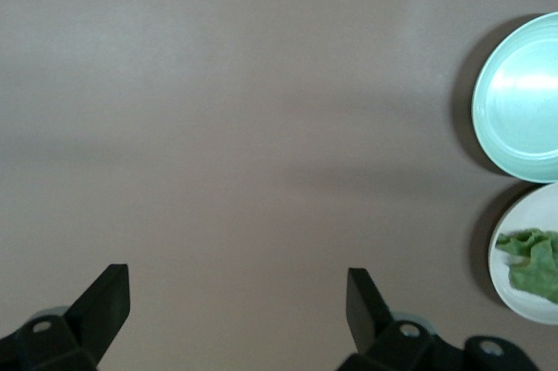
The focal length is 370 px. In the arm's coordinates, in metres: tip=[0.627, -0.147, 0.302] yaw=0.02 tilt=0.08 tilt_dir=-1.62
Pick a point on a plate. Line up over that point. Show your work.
Plate: at (519, 93)
Spot straight below the gripper: (255, 155)
Error right in the image: about 0.320 m
Error up in the image: about 0.070 m
Image right, in the arm's axes = (cos(yaw), sin(yaw)) = (cos(0.02), sin(0.02)) = (1.000, 0.020)
Image up, in the arm's axes = (-sin(yaw), cos(yaw)) = (-0.020, 1.000)
Move = error right * image right + error up * image up = 0.320 * (1.000, 0.020) + 0.070 * (-0.020, 1.000) = (0.319, 0.076) m
New position = tip + move = (0.627, -0.147) + (0.319, 0.076) = (0.946, -0.071) m
Distance to move = sqrt(0.319^2 + 0.076^2) = 0.328 m
Lined up already (within 0.02 m)? 0.328 >= 0.02, so no
